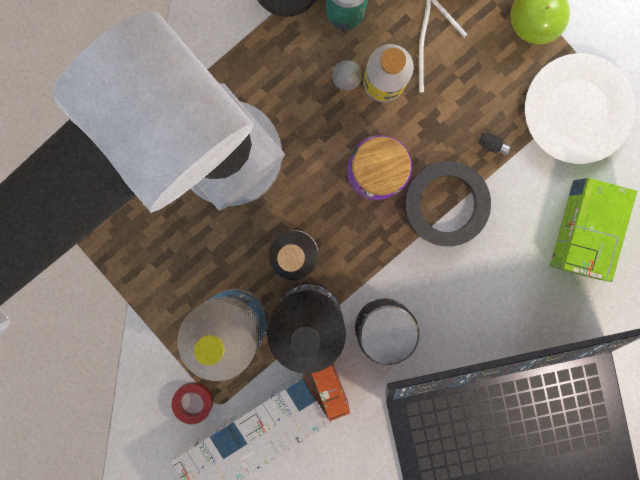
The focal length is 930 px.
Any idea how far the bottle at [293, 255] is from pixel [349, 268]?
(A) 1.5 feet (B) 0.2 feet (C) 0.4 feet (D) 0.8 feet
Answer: (D)
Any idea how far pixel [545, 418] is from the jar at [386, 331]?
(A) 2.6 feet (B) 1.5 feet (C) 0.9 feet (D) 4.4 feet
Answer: (C)
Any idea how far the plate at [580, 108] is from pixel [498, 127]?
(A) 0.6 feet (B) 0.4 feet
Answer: (B)
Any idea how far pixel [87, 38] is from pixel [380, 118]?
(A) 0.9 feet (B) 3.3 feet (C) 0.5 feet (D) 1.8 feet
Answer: (B)
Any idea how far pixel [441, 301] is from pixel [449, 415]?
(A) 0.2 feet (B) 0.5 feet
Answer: (B)
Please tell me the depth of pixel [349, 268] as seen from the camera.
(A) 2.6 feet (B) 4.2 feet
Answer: (B)
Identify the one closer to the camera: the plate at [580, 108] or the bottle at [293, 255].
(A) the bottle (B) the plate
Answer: (A)
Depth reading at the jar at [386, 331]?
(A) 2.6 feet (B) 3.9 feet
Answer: (B)
